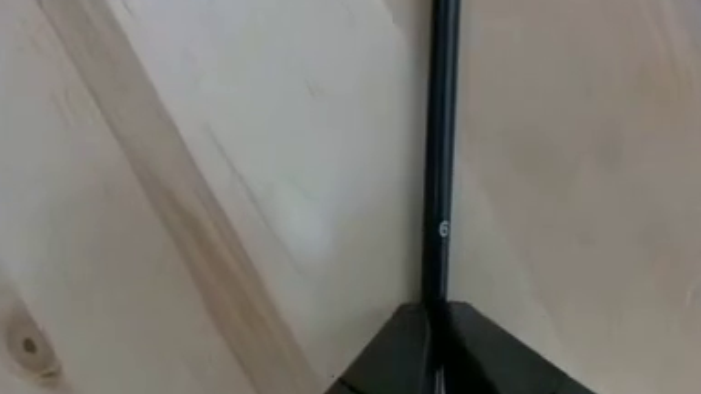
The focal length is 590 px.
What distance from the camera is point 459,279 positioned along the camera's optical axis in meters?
0.108

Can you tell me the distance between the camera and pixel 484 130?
4.18 inches

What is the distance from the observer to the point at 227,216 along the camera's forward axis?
4.44 inches

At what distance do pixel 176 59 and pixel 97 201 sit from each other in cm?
3.1

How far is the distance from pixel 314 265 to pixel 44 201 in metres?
0.053

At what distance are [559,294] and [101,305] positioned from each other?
8.7 centimetres

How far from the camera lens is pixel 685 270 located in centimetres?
10.3

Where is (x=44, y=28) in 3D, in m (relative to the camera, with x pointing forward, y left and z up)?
(0.115, 0.056, 0.031)

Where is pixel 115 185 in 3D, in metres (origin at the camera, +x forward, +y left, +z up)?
(0.115, 0.044, 0.002)

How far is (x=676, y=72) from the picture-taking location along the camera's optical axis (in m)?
0.102

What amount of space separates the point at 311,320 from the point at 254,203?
0.079ft

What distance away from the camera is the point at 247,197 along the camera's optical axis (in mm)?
112

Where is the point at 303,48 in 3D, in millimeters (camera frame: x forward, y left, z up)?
(109, 8, 26)

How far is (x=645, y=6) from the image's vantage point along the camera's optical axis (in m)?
0.102

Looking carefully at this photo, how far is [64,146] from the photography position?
11.6cm

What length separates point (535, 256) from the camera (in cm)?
10.6

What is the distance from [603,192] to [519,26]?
3.3 cm

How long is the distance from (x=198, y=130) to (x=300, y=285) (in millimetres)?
34
